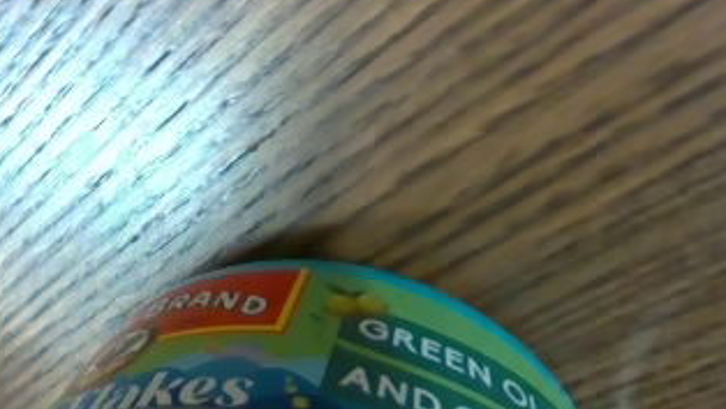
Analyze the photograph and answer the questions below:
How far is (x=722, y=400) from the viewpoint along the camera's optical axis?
90 millimetres

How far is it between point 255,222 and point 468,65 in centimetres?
3.3

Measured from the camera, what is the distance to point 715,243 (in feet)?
0.274

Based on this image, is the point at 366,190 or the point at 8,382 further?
the point at 8,382

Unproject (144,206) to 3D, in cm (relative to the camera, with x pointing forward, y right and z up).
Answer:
(9.9, -3.0, 0.0)

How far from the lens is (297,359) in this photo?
0.070m

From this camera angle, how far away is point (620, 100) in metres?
0.080

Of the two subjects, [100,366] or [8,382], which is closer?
[100,366]

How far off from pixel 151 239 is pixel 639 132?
0.203 feet

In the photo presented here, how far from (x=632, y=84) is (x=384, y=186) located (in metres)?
0.028

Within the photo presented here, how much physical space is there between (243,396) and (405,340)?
0.060ft

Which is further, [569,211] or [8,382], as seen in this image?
[8,382]

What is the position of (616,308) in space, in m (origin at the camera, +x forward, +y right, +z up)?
(0.089, 0.029, -0.012)

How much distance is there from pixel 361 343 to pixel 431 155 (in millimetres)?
25

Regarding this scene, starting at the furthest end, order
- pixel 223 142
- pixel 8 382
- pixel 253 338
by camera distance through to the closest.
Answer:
pixel 8 382 > pixel 223 142 > pixel 253 338

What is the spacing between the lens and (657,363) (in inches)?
3.55

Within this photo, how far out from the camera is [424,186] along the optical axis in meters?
0.088

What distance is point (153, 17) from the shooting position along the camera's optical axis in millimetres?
89

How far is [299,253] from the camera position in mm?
95

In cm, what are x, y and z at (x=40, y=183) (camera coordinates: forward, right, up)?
(10.2, -4.5, 0.3)

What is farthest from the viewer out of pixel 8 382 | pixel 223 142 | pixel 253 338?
pixel 8 382

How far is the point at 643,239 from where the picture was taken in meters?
0.085
